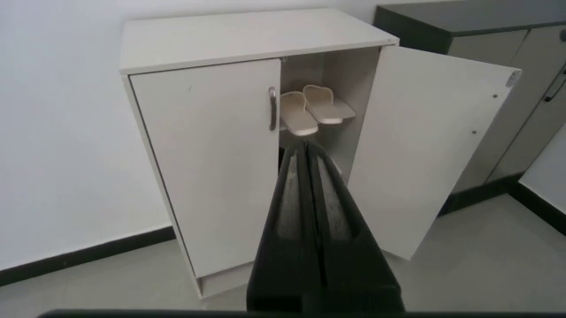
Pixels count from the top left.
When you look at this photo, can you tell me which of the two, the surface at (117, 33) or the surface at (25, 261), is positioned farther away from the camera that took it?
surface at (25, 261)
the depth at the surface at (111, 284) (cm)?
90.2
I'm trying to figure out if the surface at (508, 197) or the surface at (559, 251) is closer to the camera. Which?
surface at (559, 251)
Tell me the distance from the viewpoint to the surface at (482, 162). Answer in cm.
97.2
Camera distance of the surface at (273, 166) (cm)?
60.8
